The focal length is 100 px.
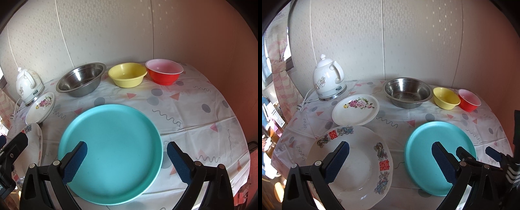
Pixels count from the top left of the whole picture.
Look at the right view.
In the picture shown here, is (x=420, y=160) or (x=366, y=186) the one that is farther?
(x=420, y=160)

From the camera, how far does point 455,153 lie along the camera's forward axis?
0.653ft

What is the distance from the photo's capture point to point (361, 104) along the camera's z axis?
341 millimetres

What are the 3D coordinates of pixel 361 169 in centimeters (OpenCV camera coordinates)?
(-6.2, 12.2, 18.2)

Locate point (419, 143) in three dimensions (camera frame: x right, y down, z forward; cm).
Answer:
(7.1, 7.5, 22.9)

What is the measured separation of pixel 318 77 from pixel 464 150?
497mm

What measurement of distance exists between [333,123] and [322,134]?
4.9cm

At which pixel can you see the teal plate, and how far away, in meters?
(425, 145), 0.225 meters

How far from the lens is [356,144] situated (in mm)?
219

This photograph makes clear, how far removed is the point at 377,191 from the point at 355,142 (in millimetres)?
125

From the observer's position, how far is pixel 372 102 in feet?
1.096

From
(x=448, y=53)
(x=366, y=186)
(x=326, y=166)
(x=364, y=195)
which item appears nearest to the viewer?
(x=326, y=166)

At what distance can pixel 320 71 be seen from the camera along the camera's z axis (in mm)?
299

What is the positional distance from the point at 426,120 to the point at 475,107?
21.4cm

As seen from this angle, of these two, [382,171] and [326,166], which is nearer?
[326,166]

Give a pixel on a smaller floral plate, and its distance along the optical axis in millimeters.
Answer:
[355,110], 321 millimeters

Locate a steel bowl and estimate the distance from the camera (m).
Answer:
[407, 92], 0.398 m

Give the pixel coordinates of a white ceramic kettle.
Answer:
(328,79)

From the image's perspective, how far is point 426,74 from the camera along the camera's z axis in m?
0.462

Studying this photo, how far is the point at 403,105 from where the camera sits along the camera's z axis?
11.95 inches

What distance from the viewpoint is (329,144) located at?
201 mm
